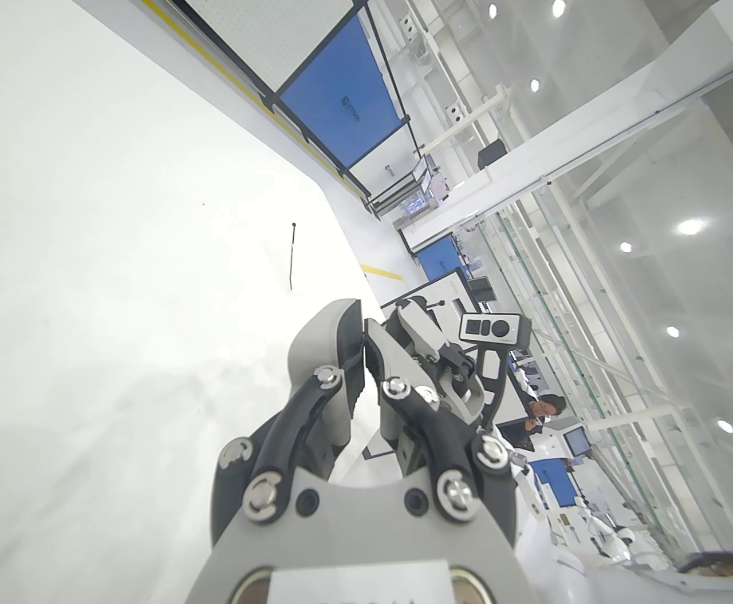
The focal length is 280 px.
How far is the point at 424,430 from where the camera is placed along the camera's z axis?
0.258 ft

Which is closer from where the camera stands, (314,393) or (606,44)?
(314,393)

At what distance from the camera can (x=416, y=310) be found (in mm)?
205

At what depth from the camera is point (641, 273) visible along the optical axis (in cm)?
337.3

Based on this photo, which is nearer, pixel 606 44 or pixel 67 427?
pixel 67 427

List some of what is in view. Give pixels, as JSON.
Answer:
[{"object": "thin black zip tie strap", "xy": [293, 235]}]

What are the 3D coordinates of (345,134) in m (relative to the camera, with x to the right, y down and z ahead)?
(-0.169, -1.800, 2.484)

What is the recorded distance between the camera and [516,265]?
4606mm

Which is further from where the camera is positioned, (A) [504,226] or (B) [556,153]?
(A) [504,226]

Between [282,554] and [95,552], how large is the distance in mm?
160

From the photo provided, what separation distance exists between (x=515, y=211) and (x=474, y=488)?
5.49 meters

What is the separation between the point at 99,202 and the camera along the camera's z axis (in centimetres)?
20.1

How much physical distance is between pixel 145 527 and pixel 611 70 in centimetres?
449.4

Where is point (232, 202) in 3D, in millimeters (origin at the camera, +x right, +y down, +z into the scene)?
(-175, -160, 347)

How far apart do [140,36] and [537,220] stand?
16.925ft

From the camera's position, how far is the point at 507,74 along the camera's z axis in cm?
367.5

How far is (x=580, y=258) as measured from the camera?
404.4 cm

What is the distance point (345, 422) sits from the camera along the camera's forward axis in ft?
0.33
